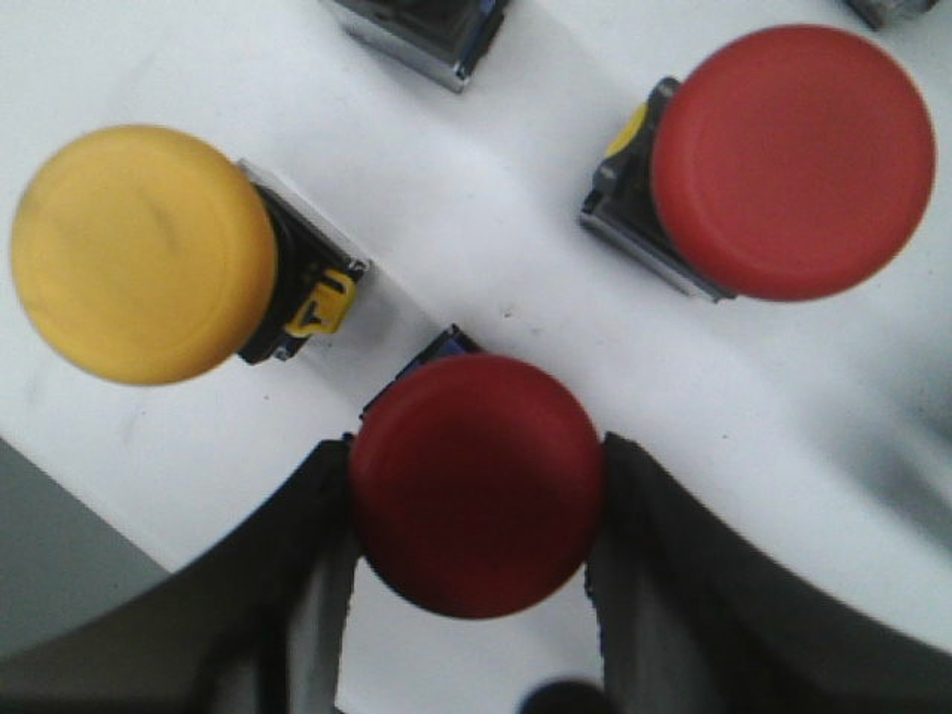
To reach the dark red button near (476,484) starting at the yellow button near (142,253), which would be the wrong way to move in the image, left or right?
left
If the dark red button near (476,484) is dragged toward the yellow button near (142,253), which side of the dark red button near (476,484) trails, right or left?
right
